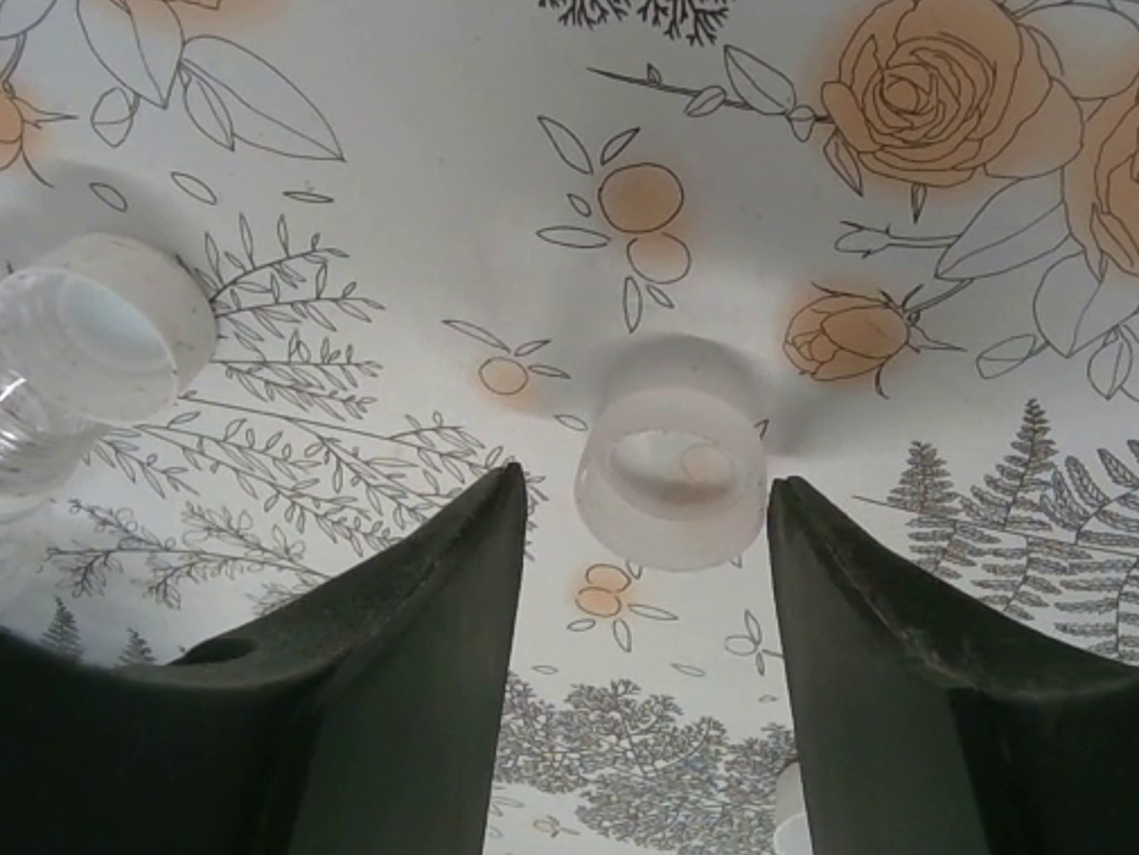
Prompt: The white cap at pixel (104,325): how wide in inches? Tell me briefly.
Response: Maybe 1.2 inches.

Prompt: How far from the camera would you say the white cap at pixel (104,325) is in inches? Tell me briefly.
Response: I'd estimate 5.9 inches.

